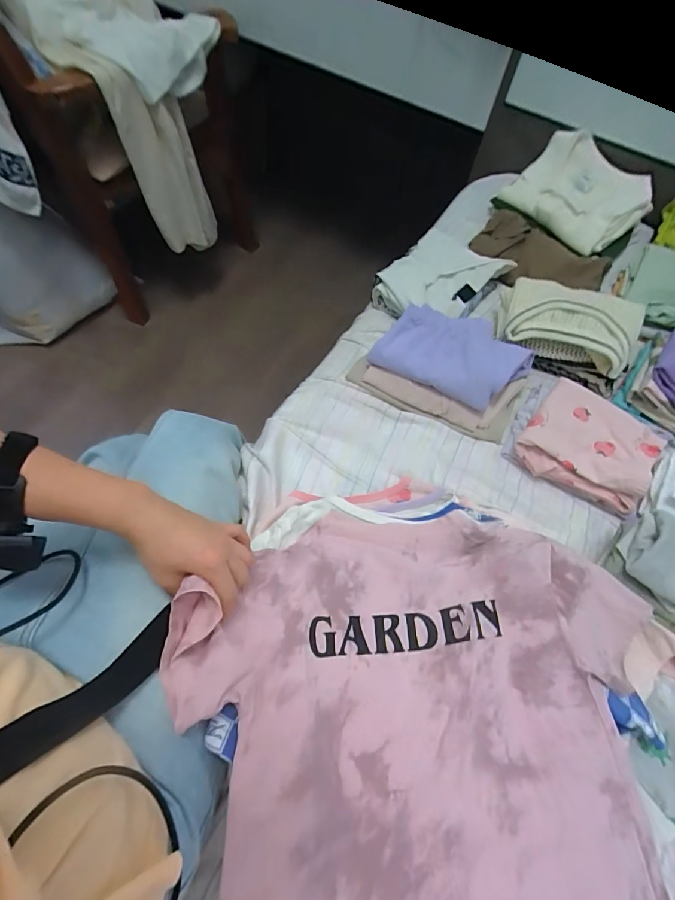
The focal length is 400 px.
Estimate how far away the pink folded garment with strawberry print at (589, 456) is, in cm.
59.2
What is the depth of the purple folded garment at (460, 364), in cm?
62.3
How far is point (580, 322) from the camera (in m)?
0.617
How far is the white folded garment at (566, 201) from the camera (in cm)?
79.0
